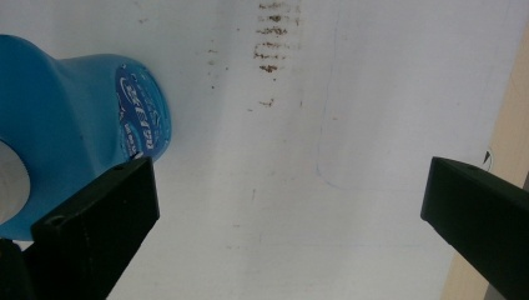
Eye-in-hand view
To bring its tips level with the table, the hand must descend 16 cm.
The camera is 27 cm above the table.
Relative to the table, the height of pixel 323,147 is 0 cm.
